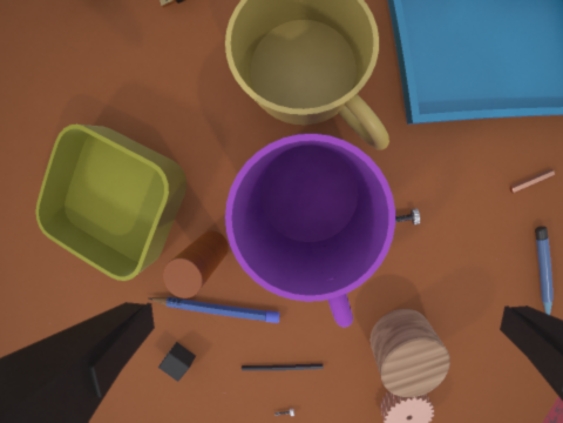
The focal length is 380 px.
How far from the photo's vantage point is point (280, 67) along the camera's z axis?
263 millimetres

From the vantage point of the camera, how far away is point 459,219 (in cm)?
27.5

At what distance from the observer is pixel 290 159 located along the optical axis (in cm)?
27.3

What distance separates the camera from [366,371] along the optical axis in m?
0.302

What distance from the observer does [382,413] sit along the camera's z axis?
0.969 feet

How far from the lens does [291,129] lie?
274 millimetres

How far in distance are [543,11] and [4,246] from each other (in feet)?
1.811

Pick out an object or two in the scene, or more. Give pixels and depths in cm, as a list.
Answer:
- mug (311,220): 27.9 cm
- pencil (218,309): 29.1 cm
- tray (109,199): 28.9 cm
- cylinder (195,264): 21.4 cm
- bolt (411,216): 27.0 cm

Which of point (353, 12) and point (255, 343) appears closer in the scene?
point (353, 12)

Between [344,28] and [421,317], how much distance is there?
226mm

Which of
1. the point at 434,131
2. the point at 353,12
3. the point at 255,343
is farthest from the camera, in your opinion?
the point at 255,343

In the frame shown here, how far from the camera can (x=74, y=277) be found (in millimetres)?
307

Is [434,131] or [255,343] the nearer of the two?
[434,131]

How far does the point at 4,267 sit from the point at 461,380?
1.521 ft

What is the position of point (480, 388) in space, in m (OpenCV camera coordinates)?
(0.189, 0.171, 0.299)

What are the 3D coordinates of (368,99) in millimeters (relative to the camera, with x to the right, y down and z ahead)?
(64, -84, 266)

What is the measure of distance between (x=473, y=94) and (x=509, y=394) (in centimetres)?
29.0

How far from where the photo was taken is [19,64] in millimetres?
279
